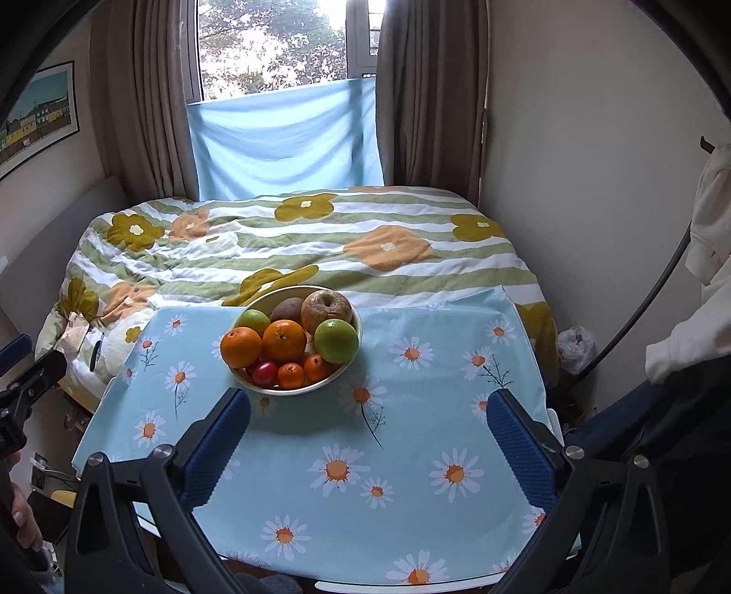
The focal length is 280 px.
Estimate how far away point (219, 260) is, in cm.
91.7
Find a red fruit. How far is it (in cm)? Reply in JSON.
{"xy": [262, 376], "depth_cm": 32.6}
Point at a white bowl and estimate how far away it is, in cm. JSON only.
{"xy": [267, 302], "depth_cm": 44.3}
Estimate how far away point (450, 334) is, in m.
0.422
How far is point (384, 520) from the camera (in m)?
0.238
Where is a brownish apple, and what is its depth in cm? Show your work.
Position in the image: (325, 304)
Endpoints: (301, 317), (349, 301)
Apparent span = sqrt((349 - 301)^2 + (317 - 301)^2) = 51 px
Actual span ≈ 6.9 cm
Distance from the camera = focal length * actual span / apparent span = 280 * 6.9 / 51 = 37.9 cm
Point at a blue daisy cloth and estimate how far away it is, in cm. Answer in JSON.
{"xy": [387, 469], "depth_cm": 28.2}
